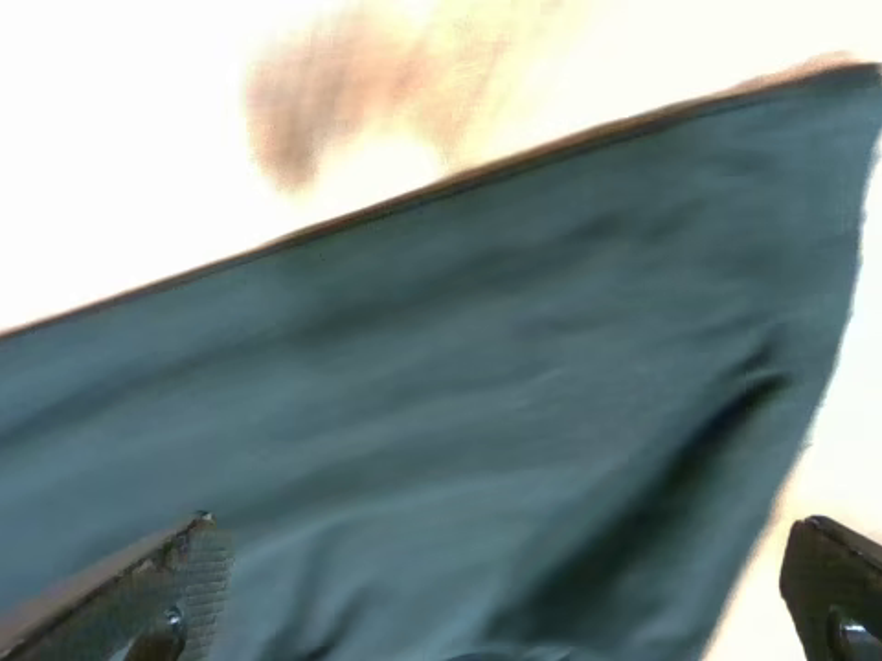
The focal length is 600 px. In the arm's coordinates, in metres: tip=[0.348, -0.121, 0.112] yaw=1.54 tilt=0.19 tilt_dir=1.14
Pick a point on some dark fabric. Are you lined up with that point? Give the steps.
Dark fabric: pixel (476, 395)
Going straight down, the gripper lands at: (445, 263)
Gap right in the image ≈ 0.009 m
Gap up in the image ≈ -0.054 m
Image right, in the arm's axes = (cos(yaw), sin(yaw)) = (cos(1.54), sin(1.54)) = (0.031, 1.000)
Image up, in the arm's axes = (-sin(yaw), cos(yaw)) = (-1.000, 0.031)
Move = gap right × image right + gap up × image up = 0.009 × (0.031, 1.000) + (-0.054) × (-1.000, 0.031) = (0.054, 0.007) m
Goal = tip + move = (0.348, -0.121) + (0.054, 0.007) = (0.402, -0.114) m
Length of the move = √(0.054² + 0.007²) = 0.054 m
Lined up (within 0.02 m)? 0.054 ≥ 0.02, so no
